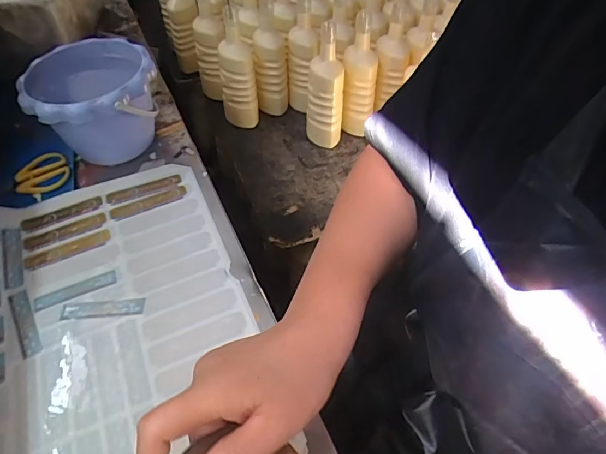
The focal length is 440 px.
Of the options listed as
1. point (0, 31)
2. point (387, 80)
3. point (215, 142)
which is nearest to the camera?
point (0, 31)

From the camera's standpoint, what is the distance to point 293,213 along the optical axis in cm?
86.5

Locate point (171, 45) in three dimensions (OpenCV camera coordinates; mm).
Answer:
(-358, -497, 1193)

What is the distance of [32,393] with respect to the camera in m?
0.398

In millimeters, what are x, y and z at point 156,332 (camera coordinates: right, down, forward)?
(-143, 103, 427)

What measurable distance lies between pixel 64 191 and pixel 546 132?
0.535 m

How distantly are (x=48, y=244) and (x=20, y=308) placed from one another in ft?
0.272

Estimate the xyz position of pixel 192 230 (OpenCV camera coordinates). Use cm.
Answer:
(-12.9, 0.4, 51.1)

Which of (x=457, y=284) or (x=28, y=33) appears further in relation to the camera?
(x=28, y=33)

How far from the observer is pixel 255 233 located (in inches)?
49.49

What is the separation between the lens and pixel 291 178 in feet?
3.055

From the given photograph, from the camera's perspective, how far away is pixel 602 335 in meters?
0.216

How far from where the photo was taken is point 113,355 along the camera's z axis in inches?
16.30

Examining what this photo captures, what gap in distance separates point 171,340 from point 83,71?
40.5 centimetres

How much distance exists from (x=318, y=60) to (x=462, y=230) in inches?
26.69

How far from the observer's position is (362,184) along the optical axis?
389 mm

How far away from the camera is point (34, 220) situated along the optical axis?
52.8 cm

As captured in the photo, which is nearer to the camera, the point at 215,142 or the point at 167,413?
the point at 167,413

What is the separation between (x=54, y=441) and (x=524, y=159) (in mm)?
420

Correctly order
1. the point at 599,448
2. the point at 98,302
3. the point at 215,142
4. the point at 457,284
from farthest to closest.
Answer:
the point at 215,142
the point at 98,302
the point at 457,284
the point at 599,448

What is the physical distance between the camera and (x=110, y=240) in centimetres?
50.5

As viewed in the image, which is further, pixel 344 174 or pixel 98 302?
pixel 344 174

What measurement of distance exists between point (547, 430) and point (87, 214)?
50.7 cm
